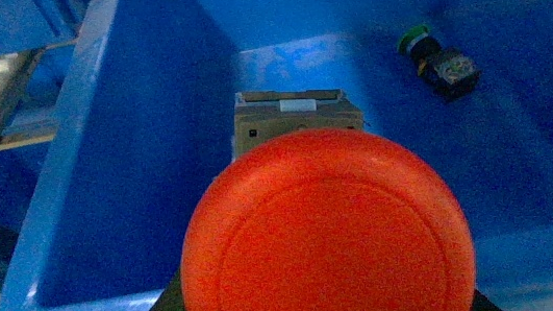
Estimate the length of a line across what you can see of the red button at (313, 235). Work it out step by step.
True size ≈ 4.5 cm
Edge pixels: (185, 235), (471, 235)
Size in pixels = 471 - 185 = 286 px
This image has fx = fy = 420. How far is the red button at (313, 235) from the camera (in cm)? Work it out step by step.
Distance from the camera = focal length × true size / size in pixels = 420 × 4.5 / 286 = 6.6 cm
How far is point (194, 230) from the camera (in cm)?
6.6
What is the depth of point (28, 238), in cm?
16.9
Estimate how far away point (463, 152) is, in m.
0.350
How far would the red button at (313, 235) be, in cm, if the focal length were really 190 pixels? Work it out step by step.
Distance from the camera = focal length × true size / size in pixels = 190 × 4.5 / 286 = 3.0 cm
